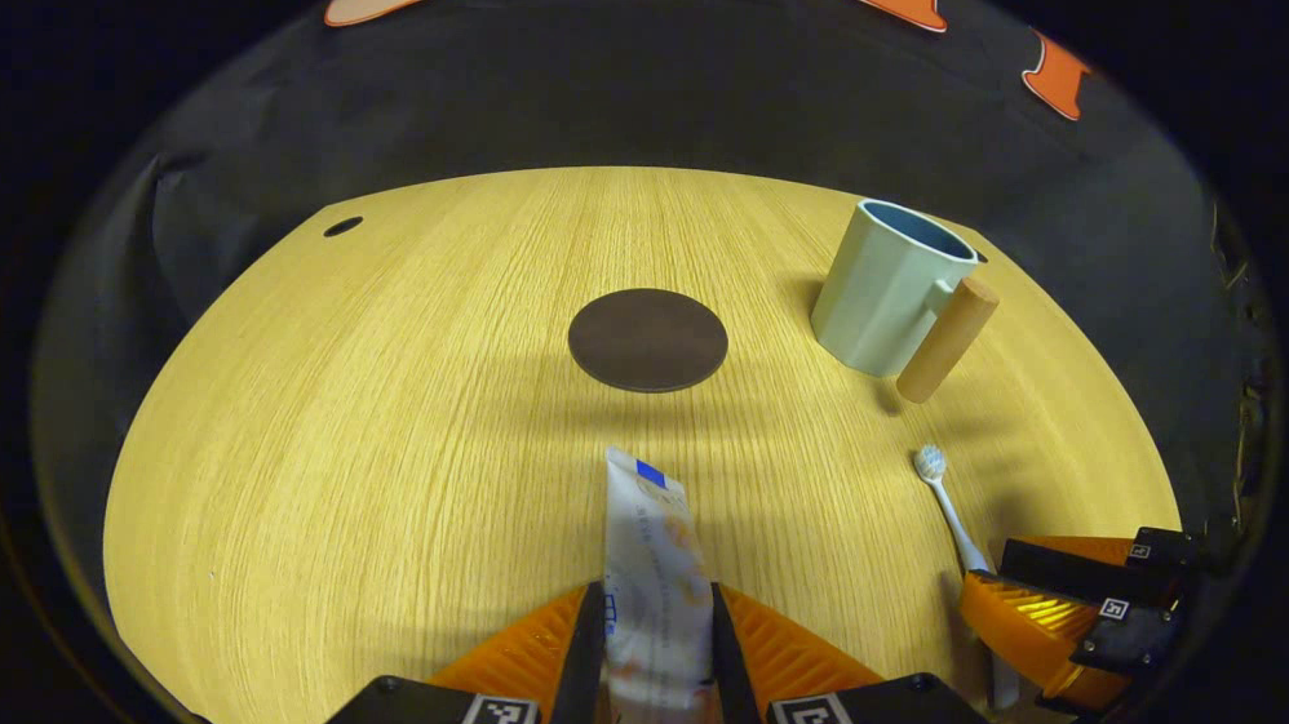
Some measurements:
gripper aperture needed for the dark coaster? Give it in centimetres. 8.6
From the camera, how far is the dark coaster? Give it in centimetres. 21.4
